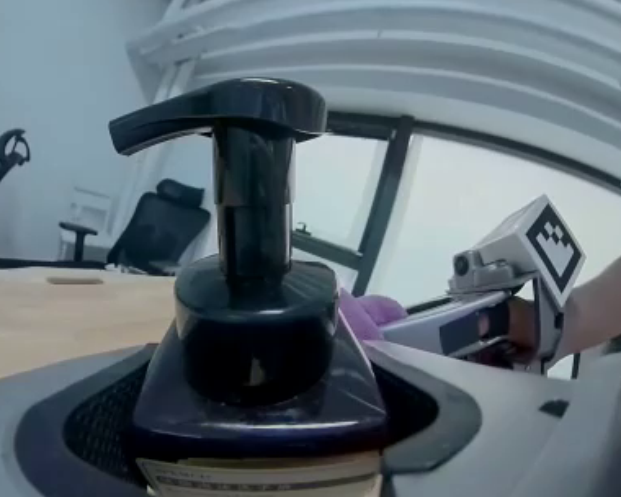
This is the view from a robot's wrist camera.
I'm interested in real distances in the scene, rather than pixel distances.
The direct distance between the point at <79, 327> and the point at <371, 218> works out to 4.6 feet.
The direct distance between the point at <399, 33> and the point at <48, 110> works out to 7.3 feet.
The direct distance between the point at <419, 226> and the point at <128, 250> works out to 5.6 feet.
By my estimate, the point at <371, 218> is 4.7 feet from the camera.
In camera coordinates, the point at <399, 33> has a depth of 3.2 feet.
